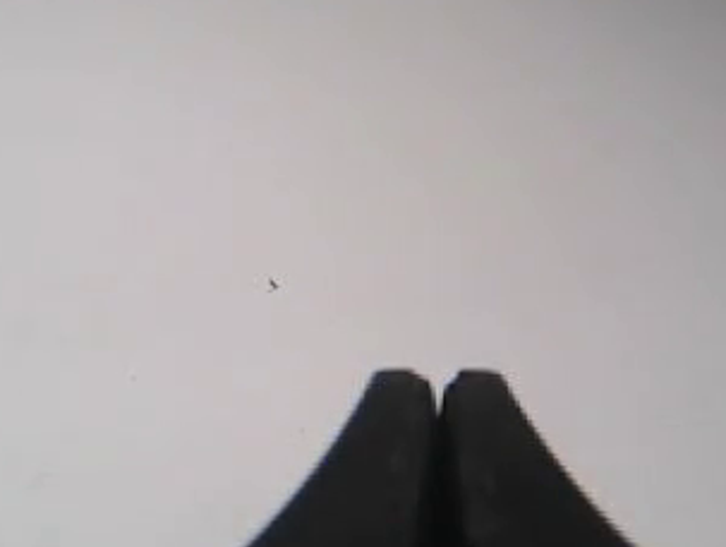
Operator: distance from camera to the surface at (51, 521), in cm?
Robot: 35.5 centimetres
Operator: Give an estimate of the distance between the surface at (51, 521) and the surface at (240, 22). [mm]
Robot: 325 millimetres
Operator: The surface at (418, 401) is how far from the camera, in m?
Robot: 0.108 metres
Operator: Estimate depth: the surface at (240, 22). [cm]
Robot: 60.9 centimetres
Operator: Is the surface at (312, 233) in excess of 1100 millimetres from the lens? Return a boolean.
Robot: False
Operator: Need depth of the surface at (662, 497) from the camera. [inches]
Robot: 13.7 inches
